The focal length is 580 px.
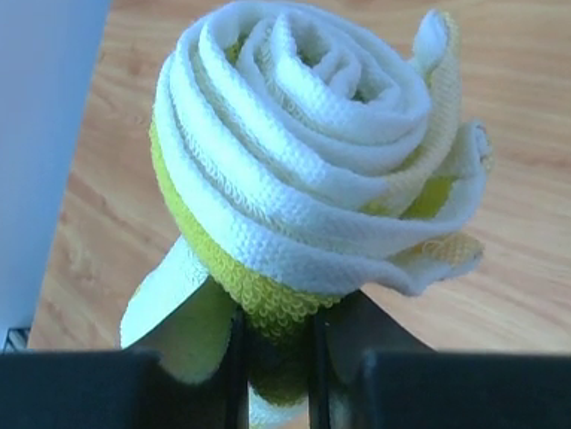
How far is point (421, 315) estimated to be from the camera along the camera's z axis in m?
0.398

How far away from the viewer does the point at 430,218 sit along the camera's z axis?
0.353 feet

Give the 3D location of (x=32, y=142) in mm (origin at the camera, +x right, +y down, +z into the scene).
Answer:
(-349, -100, 788)

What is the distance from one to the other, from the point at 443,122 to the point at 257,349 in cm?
6.0

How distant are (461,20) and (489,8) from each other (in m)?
0.021

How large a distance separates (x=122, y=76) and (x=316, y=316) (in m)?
0.672

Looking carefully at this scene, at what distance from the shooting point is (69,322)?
0.753 m

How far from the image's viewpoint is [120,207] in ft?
2.249

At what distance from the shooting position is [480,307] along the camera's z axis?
1.208 feet

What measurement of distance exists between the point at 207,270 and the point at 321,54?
4.5cm

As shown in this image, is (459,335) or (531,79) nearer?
(531,79)

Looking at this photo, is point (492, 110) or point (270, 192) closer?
point (270, 192)

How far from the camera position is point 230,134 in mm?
90

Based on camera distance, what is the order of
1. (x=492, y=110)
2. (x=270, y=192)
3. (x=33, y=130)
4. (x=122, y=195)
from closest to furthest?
(x=270, y=192) → (x=492, y=110) → (x=122, y=195) → (x=33, y=130)

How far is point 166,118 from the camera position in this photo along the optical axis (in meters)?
0.098

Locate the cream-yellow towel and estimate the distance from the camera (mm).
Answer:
[310,148], 89 mm

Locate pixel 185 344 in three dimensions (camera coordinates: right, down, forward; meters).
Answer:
(-0.014, 0.018, 0.080)

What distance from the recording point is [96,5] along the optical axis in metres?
0.780
